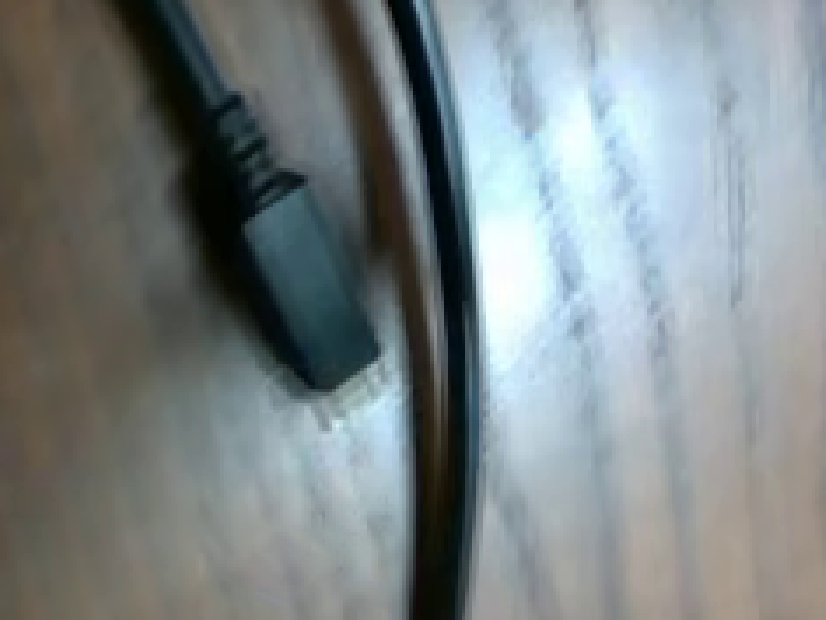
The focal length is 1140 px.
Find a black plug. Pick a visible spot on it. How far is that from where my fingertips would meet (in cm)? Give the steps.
Where the fingertips would meet: pixel (410, 616), depth ≈ 9.5 cm
Black plug: pixel (295, 274), depth ≈ 11.3 cm
Forward = object depth - fingertip depth = 11.3 - 9.5 = 1.8 cm
Right of the fingertips ≈ -1.1 cm
Down from the fingertips ≈ -2.7 cm
Distance = √(forward² + right² + down²) = √(1.8² + (-1.1)² + (-2.7)²) = 3.4 cm
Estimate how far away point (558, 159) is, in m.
0.127
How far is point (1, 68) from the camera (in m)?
0.099
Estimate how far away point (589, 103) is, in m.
0.127
